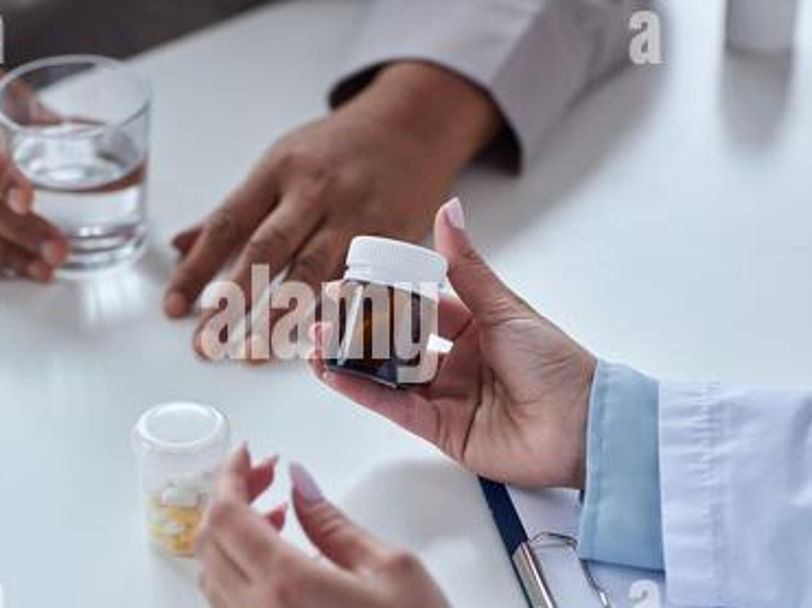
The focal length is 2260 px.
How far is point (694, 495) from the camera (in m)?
0.949
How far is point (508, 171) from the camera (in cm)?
120.8
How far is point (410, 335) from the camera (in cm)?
98.5
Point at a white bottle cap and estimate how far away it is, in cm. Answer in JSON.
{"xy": [397, 265], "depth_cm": 96.2}
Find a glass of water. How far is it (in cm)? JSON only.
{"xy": [82, 152], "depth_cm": 114.1}
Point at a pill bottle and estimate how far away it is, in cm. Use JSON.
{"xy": [178, 469], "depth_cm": 94.5}
